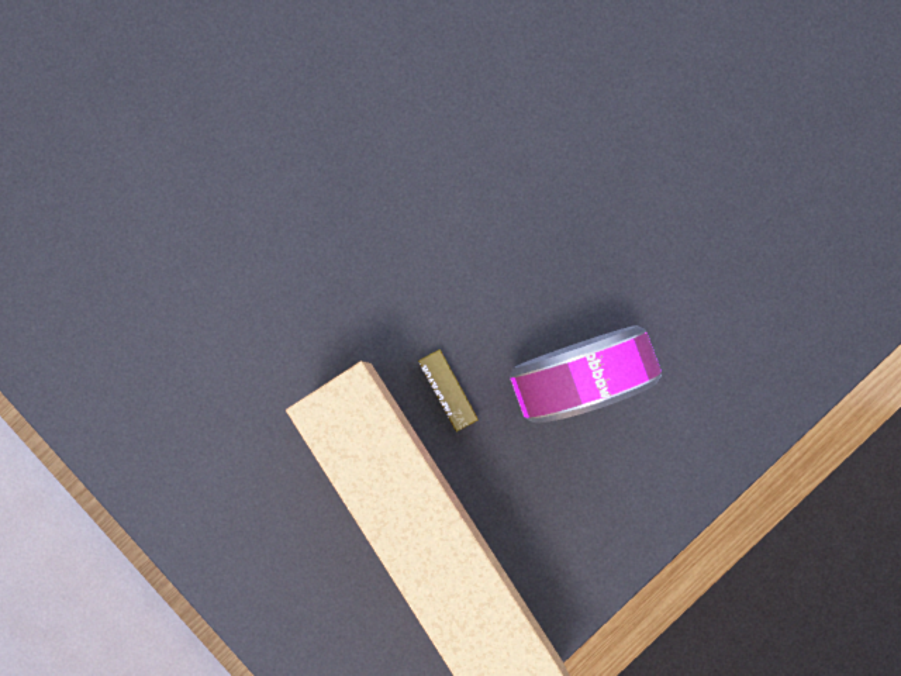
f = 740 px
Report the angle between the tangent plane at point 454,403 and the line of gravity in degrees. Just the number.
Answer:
89
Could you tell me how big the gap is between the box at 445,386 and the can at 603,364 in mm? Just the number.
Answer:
31
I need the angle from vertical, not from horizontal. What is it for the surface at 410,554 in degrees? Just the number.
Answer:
90
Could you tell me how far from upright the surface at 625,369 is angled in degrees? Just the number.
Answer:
71
